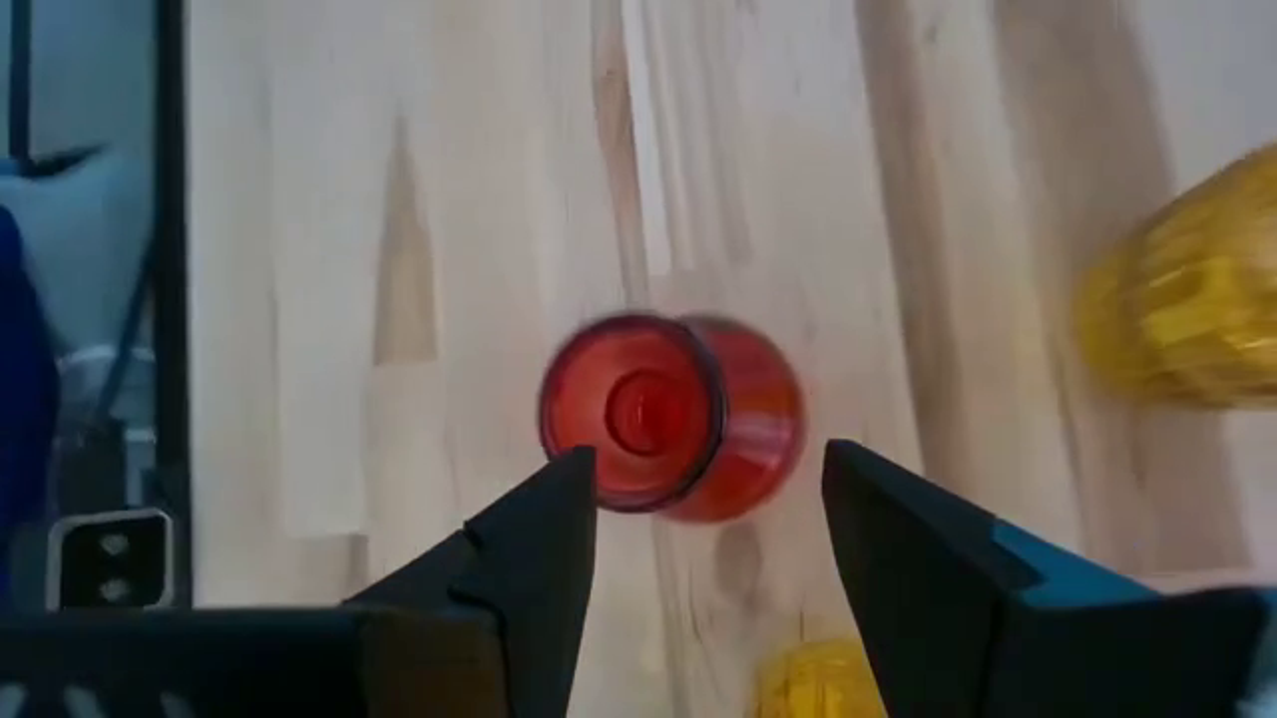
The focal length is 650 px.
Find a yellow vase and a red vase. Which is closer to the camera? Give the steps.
Yellow vase: pixel (819, 685), depth ~ 21.1 cm
Red vase: pixel (671, 391), depth ~ 14.2 cm
Depths: 14.2 < 21.1
Closer: red vase
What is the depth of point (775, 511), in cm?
22.8
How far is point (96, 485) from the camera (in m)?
0.275
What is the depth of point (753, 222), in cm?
23.9
